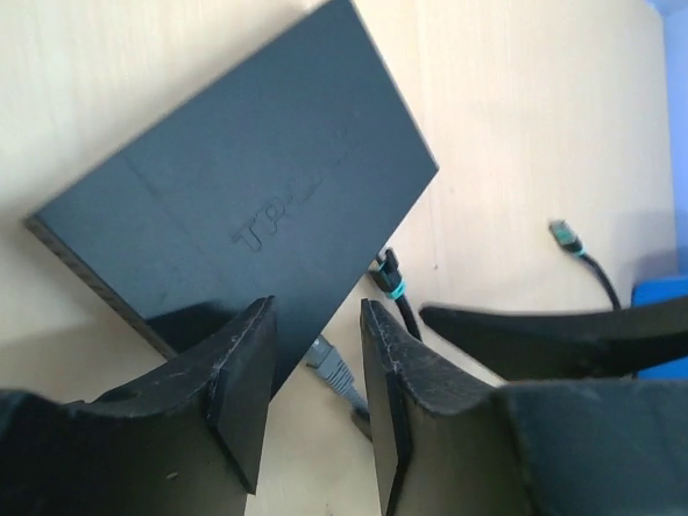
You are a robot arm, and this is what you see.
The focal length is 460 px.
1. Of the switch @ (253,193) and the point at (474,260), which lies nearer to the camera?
The switch @ (253,193) is the nearer one.
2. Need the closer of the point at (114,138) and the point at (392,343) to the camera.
The point at (392,343) is closest.
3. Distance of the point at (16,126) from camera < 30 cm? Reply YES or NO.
YES
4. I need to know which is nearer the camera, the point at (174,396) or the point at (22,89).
The point at (174,396), it seems.
